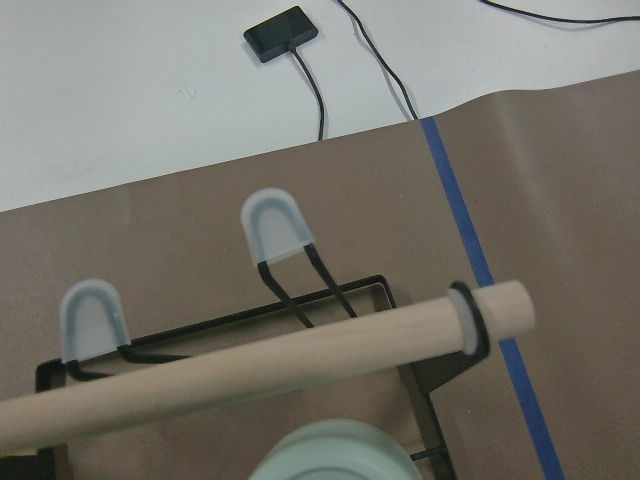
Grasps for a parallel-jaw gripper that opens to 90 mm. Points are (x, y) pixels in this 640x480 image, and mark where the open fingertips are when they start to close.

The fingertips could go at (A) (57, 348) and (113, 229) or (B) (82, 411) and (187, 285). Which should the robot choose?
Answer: B

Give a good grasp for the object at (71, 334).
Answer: [[100, 411], [161, 280]]

